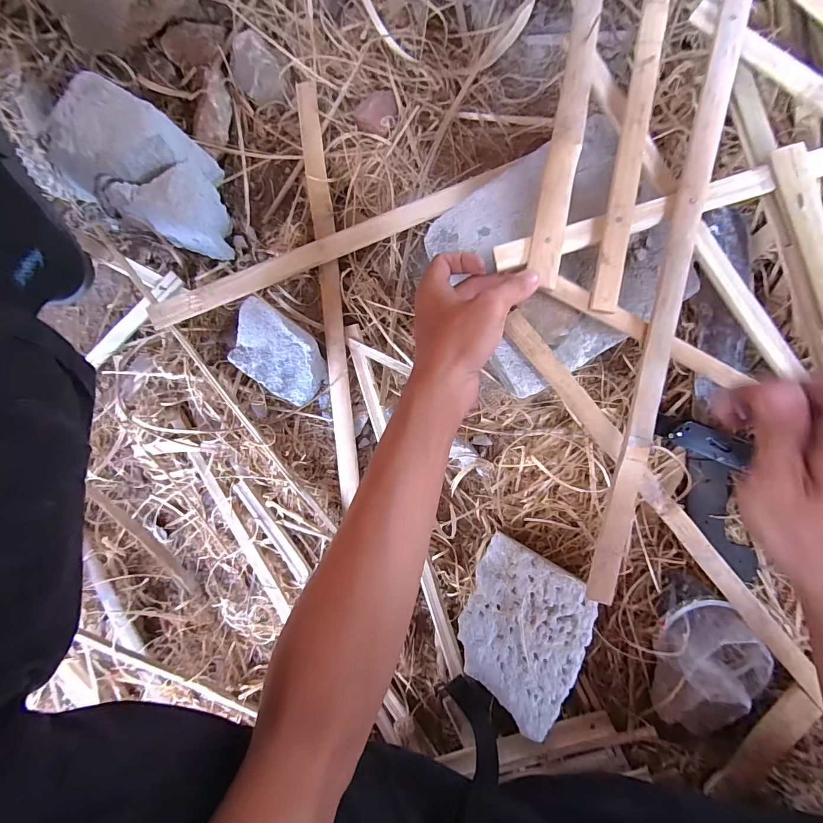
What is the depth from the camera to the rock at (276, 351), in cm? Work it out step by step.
Opposite edges: (237, 323), (322, 388)
Actual span across the view: about 11.7 cm
Span in pixels = sqrt((322 - 237)^2 + (388 - 323)^2) = 107 px
Focal length: about 390 px
Depth = focal length * actual span / span in pixels = 390 * 11.7 / 107 = 42.6 cm
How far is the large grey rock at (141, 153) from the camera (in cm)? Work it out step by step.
Opposite edges: (49, 117), (235, 255)
Actual span across the view: about 25.3 cm
Span in pixels = sqrt((235 - 49)^2 + (255 - 117)^2) = 232 px
Depth = focal length * actual span / span in pixels = 390 * 25.3 / 232 = 42.5 cm
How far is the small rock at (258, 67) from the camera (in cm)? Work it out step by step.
Opposite edges: (239, 32), (281, 101)
Actual span across the view: about 9.1 cm
Span in pixels = sqrt((281 - 239)^2 + (101 - 32)^2) = 81 px
Depth = focal length * actual span / span in pixels = 390 * 9.1 / 81 = 43.8 cm
